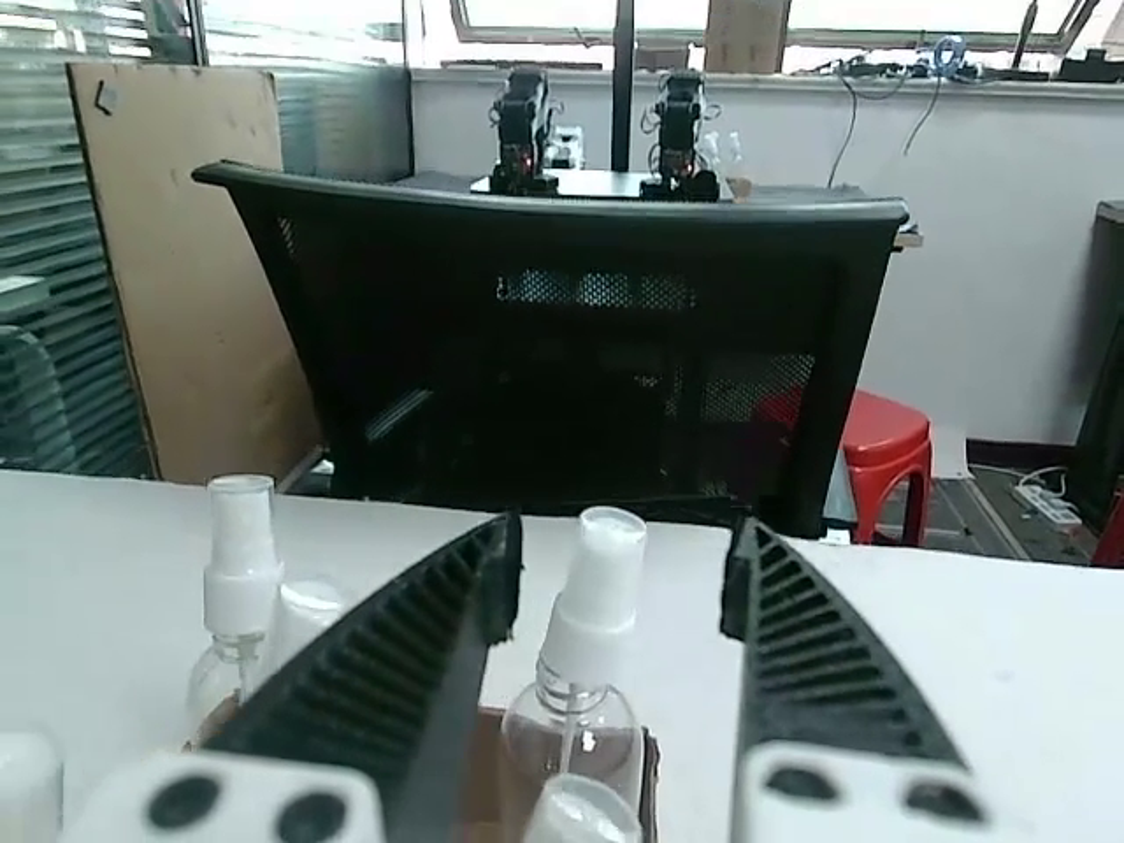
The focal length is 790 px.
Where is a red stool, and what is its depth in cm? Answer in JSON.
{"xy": [887, 446], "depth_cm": 149.9}
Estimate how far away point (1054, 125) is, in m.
1.946
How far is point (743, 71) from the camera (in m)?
1.946
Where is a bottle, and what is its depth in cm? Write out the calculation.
Pixel: (243, 571)
Opposite edges: (203, 604), (272, 611)
Size in pixels = √((272 − 203)² + (611 − 604)²) = 69 px
Actual size ≈ 2.1 cm
Distance = focal length × actual size ÷ size in pixels = 790 × 2.1 ÷ 69 = 24.0 cm
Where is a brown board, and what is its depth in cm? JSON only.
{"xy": [220, 378], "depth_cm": 145.5}
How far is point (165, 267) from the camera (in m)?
1.282
